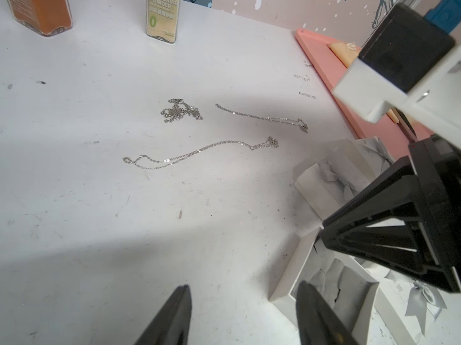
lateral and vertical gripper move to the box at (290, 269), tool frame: Right: 4.3 cm, down: 7.7 cm
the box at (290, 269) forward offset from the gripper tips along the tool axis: 7.7 cm
